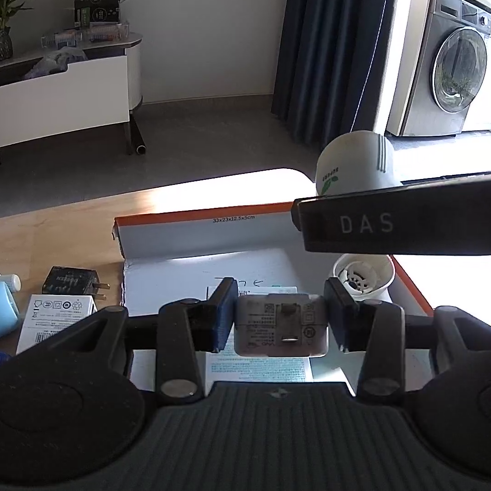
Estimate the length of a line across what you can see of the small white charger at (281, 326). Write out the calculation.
True size ~ 2.5 cm
Edge pixels: (281, 293), (281, 357)
Size in pixels = 357 - 293 = 64 px
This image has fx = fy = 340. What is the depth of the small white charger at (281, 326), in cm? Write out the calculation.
Depth = focal length * true size / size in pixels = 340 * 2.5 / 64 = 13.3 cm
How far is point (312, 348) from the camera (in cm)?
12.1
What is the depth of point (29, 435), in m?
0.037
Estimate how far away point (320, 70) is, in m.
1.254
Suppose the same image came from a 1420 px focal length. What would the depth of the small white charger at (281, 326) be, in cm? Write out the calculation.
Depth = focal length * true size / size in pixels = 1420 * 2.5 / 64 = 55.5 cm
